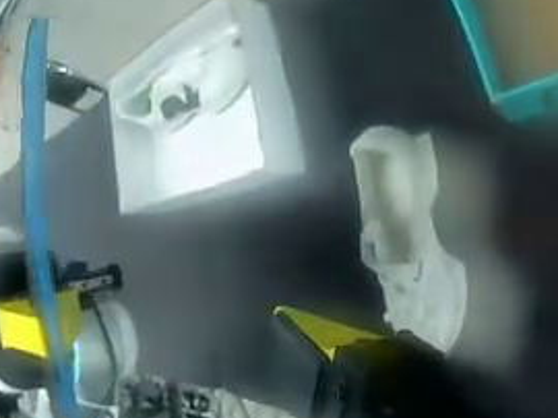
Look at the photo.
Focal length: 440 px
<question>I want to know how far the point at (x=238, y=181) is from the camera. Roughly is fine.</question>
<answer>Its depth is about 64 centimetres.</answer>
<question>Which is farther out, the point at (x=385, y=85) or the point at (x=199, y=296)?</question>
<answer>The point at (x=199, y=296) is further away.</answer>
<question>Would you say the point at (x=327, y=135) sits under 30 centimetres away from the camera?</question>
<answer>No.</answer>
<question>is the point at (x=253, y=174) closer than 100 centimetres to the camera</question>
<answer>Yes.</answer>
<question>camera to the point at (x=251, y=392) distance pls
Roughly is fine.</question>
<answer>The point at (x=251, y=392) sits about 75 centimetres away.</answer>
